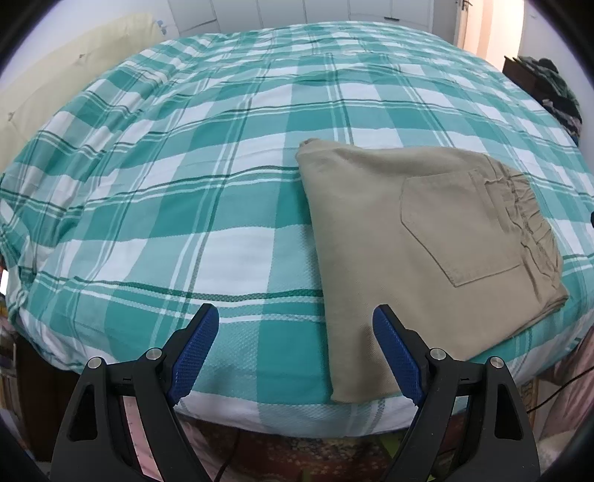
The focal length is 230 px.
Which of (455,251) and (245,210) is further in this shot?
(245,210)

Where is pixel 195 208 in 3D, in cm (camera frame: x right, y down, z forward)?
(-12.6, -4.6, 27.1)

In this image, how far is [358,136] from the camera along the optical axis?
11.82 inches

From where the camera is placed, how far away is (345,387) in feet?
0.417

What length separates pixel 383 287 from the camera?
5.85 inches

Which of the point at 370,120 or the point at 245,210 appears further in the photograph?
the point at 370,120

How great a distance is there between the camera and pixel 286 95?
1.250 ft

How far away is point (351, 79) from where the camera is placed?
1.289ft

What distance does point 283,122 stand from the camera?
0.338 meters

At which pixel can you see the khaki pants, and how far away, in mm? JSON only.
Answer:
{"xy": [415, 237], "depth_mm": 169}

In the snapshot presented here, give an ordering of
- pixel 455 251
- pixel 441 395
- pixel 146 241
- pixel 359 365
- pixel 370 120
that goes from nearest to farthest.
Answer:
pixel 441 395
pixel 359 365
pixel 455 251
pixel 146 241
pixel 370 120

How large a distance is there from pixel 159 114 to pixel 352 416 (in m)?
0.670

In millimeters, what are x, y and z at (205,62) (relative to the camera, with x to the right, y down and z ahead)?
(-344, -712, 627)

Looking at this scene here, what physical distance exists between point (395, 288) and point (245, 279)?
0.434 ft

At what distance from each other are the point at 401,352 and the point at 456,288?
102 millimetres

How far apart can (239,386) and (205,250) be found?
0.471 ft

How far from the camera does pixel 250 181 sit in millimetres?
282

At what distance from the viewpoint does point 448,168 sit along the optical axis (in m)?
0.197
